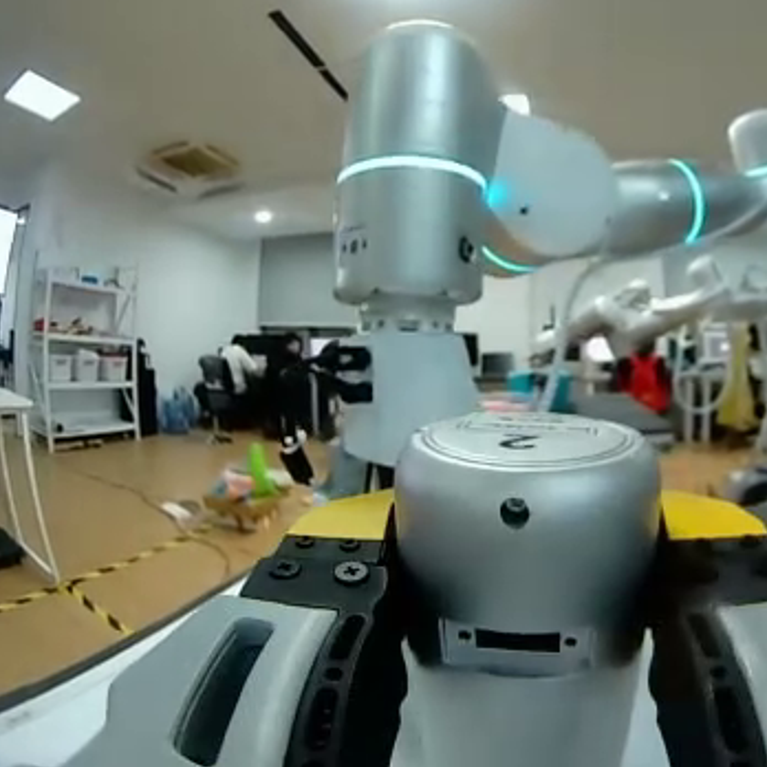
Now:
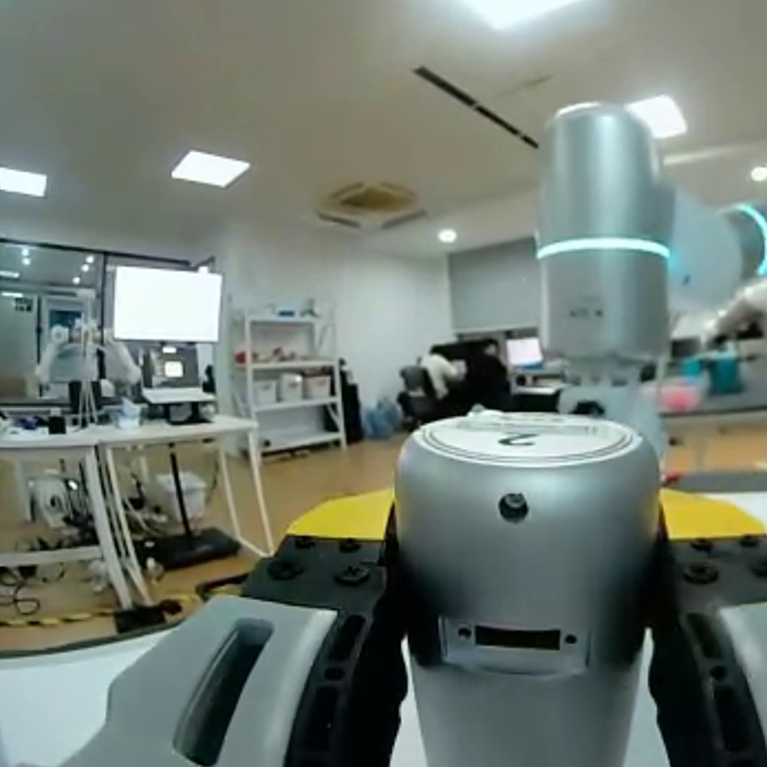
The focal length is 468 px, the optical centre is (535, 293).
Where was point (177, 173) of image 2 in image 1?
[9, 94]
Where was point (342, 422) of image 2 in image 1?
[137, 411]
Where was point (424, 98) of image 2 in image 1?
[272, 49]
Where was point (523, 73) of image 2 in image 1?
hidden
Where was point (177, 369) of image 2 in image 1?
out of view
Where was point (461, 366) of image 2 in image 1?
[262, 361]
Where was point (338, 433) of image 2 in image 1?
[132, 423]
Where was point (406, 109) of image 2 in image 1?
[249, 58]
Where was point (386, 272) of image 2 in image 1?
[196, 247]
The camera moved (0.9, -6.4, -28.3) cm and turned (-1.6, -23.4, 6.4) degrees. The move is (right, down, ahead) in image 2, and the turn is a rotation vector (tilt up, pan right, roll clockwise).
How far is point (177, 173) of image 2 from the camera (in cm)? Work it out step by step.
Match in image 1: (9, 94)
Lens distortion: too large to triangulate
Depth by eye: about 296.7 cm
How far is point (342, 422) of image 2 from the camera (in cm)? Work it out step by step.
Match in image 1: (137, 411)
Lens distortion: too large to triangulate
Depth by eye: about 478.8 cm
